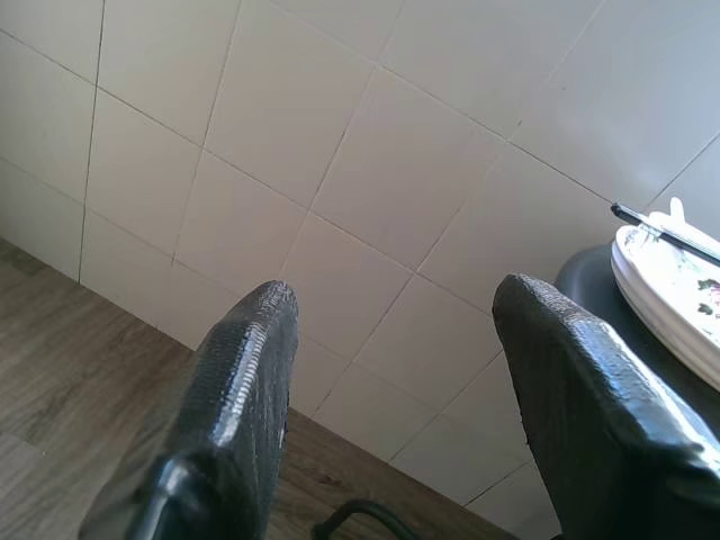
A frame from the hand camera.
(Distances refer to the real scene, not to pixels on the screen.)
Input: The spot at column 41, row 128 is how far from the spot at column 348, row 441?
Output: 83.5cm
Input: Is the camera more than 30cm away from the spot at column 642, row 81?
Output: yes
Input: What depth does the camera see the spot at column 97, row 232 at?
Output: 88.5cm
